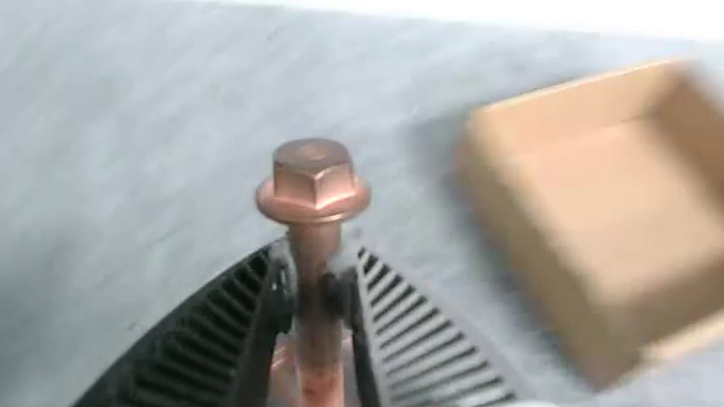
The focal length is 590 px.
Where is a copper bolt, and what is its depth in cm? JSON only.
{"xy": [313, 191], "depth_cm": 10.7}
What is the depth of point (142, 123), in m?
0.377
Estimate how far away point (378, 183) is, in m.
0.365
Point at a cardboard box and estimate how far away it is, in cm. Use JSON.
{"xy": [606, 179], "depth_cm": 37.9}
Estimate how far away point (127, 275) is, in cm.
31.0
